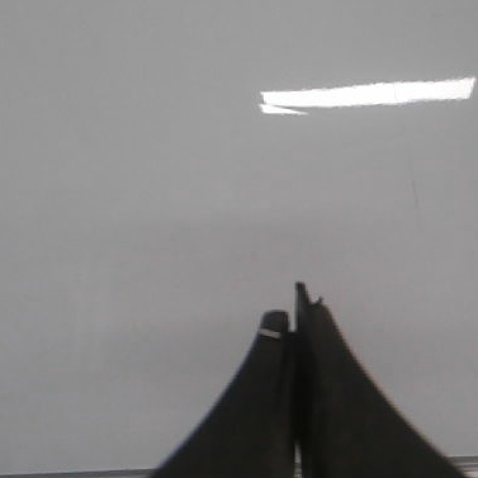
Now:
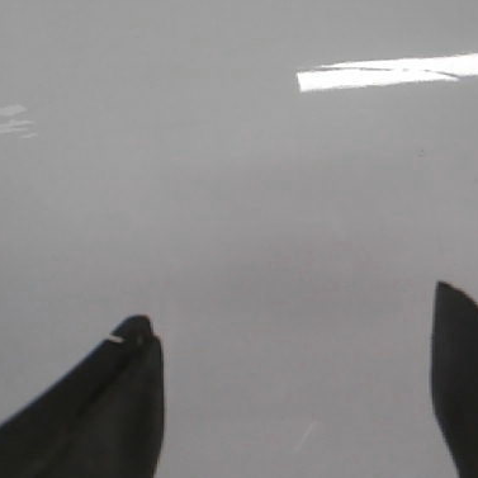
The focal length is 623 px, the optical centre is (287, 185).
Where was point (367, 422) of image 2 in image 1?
hidden
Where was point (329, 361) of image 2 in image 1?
[263, 228]
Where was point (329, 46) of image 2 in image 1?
out of view
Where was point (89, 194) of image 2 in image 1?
out of view
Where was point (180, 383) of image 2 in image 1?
[89, 253]
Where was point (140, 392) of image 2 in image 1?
on the gripper
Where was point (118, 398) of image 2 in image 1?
on the gripper
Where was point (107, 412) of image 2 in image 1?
on the gripper
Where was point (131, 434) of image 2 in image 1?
on the gripper
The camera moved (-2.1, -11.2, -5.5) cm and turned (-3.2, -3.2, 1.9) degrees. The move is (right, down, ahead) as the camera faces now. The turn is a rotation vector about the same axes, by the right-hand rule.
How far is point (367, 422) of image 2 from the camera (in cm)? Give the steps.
In image 1: hidden, so can't triangulate
Estimated depth: about 41.9 cm
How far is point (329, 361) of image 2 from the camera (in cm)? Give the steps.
In image 1: (263, 228)
Lens distortion: small
Corrected for the turn = (263, 228) rotated by (3.2, 3.2, -1.9) degrees = (299, 193)
Parallax in y = 193 - 361 = -168 px
Pixels from centre = 193 - 185 = 8 px
Depth = (focal length * move down - pixels from centre * move ahead) / parallax = (623 * (-11.2) - 8 * (-5.5)) / (-168) = (-6977.6 - (-44)) / (-168) = -6933.6 / (-168) = 41.3 cm
